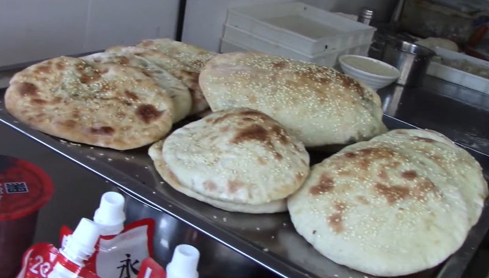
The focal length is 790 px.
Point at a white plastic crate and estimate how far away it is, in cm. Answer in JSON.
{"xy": [290, 53], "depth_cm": 142.9}
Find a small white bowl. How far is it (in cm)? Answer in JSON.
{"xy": [368, 75], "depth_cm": 147.8}
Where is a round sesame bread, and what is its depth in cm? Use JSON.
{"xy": [294, 96], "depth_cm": 100.5}
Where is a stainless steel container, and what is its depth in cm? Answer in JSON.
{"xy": [408, 61], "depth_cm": 163.0}
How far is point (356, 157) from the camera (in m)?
0.939
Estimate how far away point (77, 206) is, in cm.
104.5
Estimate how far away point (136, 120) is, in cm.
95.6
